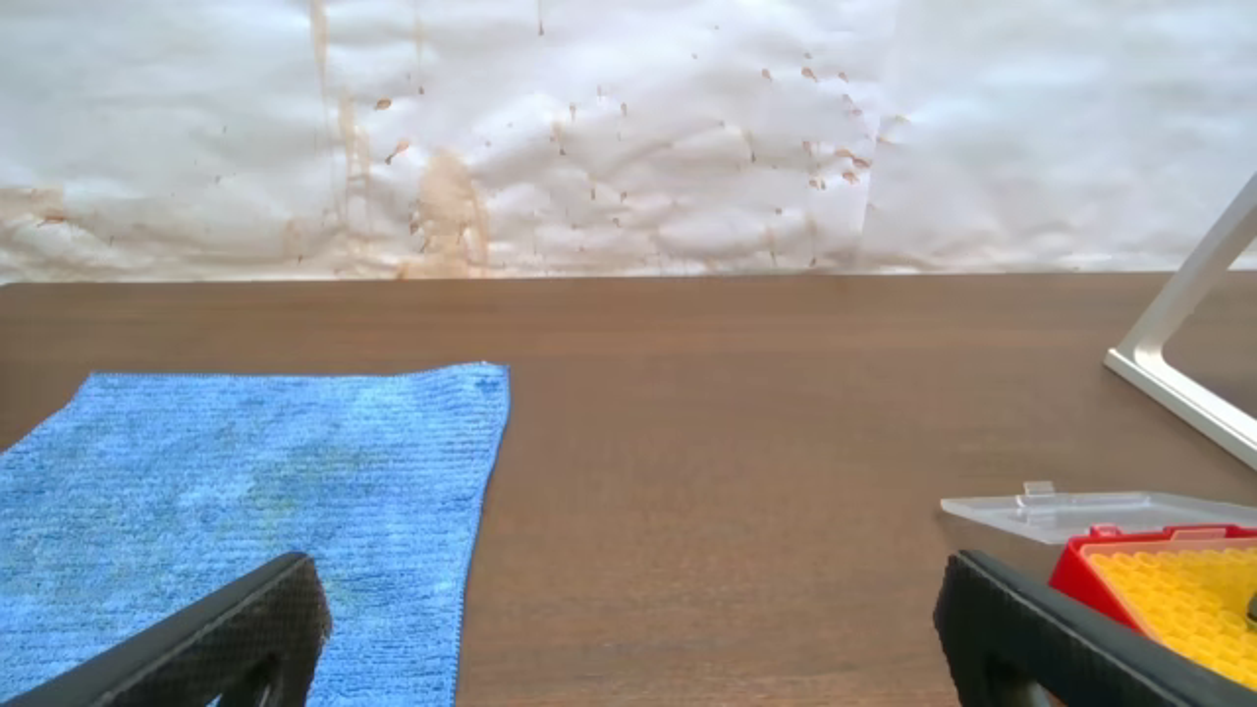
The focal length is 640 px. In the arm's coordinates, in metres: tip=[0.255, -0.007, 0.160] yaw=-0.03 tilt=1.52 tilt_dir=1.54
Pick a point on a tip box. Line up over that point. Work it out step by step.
Tip box: at (1177, 588)
Where the gripper would land: below the image
Error right in the image: about 0.219 m
Error up in the image: about 0.119 m
Image right, in the arm's axes = (cos(yaw), sin(yaw)) = (cos(-0.03), sin(-0.03)) = (1.000, -0.030)
Image up, in the arm's axes = (-sin(yaw), cos(yaw)) = (0.030, 1.000)
Move = error right * image right + error up * image up = 0.219 * (1.000, -0.030) + 0.119 * (0.030, 1.000) = (0.223, 0.112) m
Goal = tip + move = (0.255, -0.007) + (0.223, 0.112) = (0.478, 0.105) m
Length of the move = sqrt(0.223^2 + 0.112^2) = 0.250 m
Already lined up (within 0.02 m)? 0.250 >= 0.02, so no
